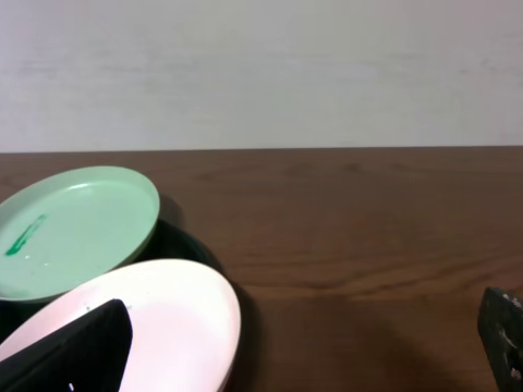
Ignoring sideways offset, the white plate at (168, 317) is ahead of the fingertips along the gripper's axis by 0.154 m.
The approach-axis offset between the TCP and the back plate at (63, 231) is 0.254 m.
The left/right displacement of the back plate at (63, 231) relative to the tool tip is 0.251 m to the left.
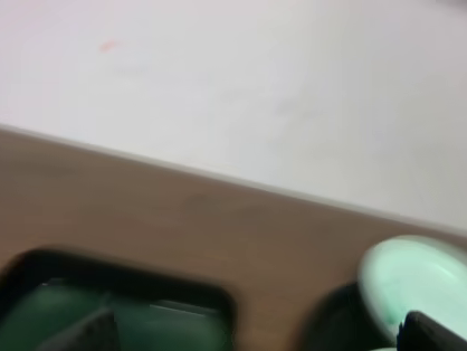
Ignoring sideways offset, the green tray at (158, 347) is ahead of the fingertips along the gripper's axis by 0.141 m.
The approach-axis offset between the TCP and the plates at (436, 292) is 0.271 m.
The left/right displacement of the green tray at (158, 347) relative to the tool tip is 0.082 m to the left.
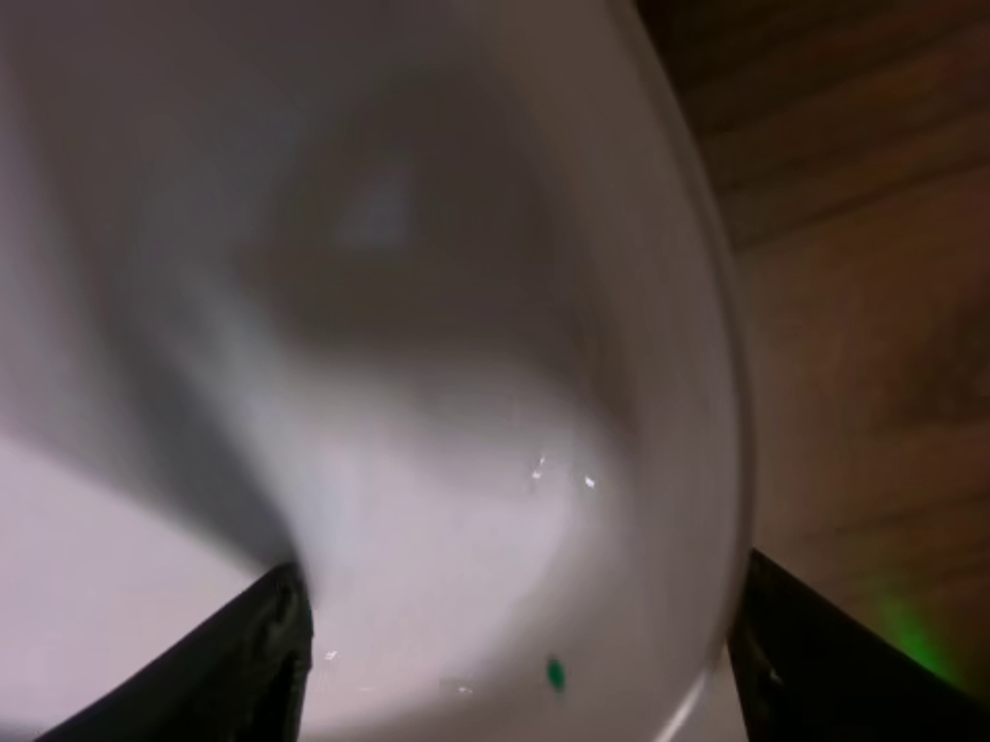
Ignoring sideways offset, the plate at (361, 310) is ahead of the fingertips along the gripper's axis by 0.019 m.
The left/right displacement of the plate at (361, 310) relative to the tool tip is 0.020 m to the left.
